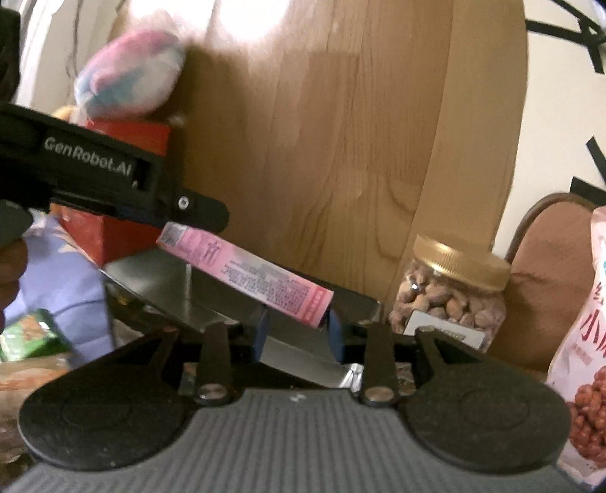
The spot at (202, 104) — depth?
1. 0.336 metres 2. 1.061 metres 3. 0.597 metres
1

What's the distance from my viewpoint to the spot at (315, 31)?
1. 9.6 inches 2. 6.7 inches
1

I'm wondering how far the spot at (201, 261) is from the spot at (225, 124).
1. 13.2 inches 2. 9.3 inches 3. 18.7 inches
2

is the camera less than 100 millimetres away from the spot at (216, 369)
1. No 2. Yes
2

